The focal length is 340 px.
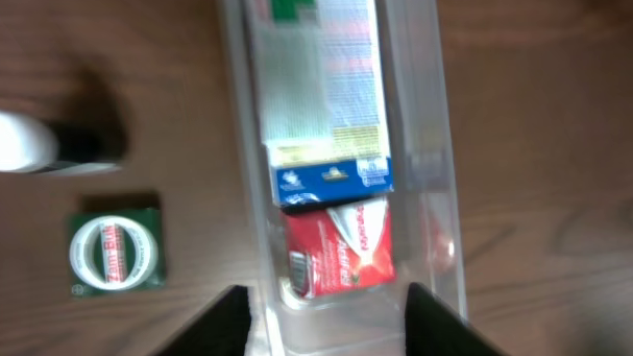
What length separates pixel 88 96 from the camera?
269 millimetres

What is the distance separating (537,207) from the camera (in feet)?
1.14

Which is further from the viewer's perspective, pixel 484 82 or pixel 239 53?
pixel 484 82

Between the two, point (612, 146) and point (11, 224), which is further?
point (612, 146)

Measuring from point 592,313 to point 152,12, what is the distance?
53.1 centimetres

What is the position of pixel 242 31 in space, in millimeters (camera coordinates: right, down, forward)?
(-63, -124, 289)

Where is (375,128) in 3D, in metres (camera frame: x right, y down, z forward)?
(0.049, -0.041, 0.281)

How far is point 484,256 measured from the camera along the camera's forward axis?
339mm

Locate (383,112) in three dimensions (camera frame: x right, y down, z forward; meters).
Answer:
(0.056, -0.055, 0.282)

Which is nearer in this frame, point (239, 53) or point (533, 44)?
point (239, 53)

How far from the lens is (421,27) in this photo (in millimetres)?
319

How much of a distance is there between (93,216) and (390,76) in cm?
27.2

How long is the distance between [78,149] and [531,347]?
0.45m

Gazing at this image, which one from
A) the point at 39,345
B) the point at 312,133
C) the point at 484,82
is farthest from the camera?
the point at 484,82

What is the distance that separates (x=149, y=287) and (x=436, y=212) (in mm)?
267

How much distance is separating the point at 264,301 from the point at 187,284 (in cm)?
6.8

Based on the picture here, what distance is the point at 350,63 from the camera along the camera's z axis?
27.5 cm

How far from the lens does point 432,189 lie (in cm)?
32.6

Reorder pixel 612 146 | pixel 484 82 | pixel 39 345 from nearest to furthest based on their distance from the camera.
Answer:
1. pixel 39 345
2. pixel 484 82
3. pixel 612 146

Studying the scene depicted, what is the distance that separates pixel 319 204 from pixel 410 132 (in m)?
0.12

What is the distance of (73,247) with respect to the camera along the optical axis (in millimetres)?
247

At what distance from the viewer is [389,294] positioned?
1.056 ft

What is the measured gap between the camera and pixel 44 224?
0.27 metres
